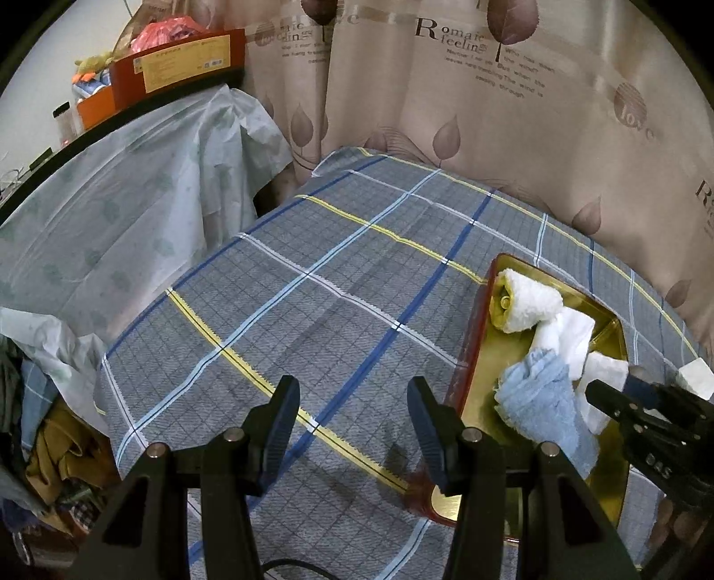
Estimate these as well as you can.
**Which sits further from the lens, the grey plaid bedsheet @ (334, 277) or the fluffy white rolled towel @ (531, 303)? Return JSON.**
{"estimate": "grey plaid bedsheet"}

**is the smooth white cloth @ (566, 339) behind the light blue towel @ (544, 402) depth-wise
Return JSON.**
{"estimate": true}

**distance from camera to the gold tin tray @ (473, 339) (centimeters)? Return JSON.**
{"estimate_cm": 18.9}

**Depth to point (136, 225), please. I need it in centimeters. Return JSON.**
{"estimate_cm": 47.2}

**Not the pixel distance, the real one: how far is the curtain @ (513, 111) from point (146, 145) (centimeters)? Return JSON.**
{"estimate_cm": 71.3}

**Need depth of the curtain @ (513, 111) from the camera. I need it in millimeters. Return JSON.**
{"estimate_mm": 292}

